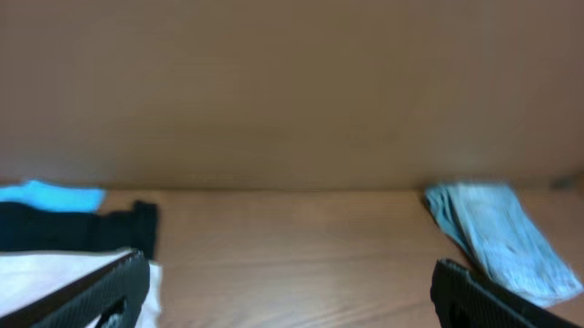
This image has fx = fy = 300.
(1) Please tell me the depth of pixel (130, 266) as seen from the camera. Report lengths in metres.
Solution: 0.09 metres
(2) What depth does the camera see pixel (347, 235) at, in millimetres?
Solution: 612 millimetres
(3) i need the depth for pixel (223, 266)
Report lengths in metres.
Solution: 0.53 metres
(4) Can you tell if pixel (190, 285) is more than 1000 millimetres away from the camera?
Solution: No
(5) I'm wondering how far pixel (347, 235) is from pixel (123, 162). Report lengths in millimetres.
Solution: 452 millimetres
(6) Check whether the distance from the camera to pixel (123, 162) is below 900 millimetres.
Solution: Yes
